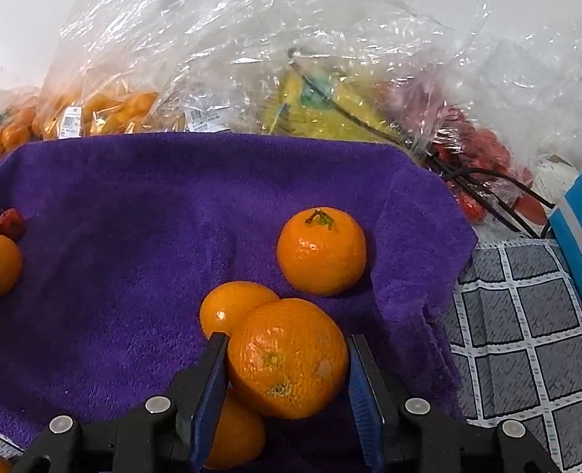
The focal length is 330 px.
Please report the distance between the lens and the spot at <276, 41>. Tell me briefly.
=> Around 23.2 centimeters.
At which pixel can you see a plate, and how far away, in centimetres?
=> I can't find the plate in this picture.
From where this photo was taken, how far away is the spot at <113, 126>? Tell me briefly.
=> About 25.4 centimeters from the camera.
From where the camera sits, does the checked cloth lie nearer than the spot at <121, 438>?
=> nope
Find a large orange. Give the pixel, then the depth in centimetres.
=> <287, 358>, 9.5 centimeters
